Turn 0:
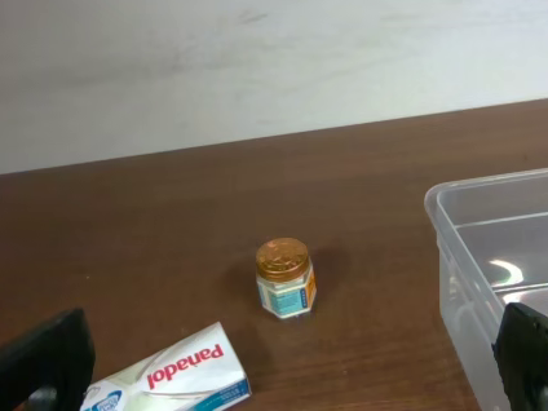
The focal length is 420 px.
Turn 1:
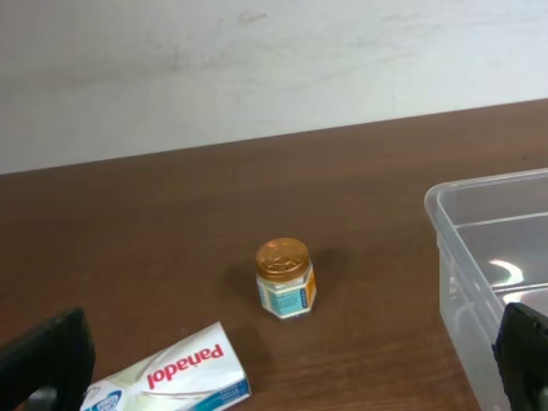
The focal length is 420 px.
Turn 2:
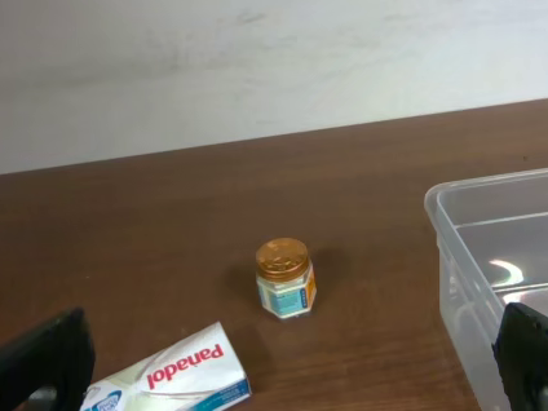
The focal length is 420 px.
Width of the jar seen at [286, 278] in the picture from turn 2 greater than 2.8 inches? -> no
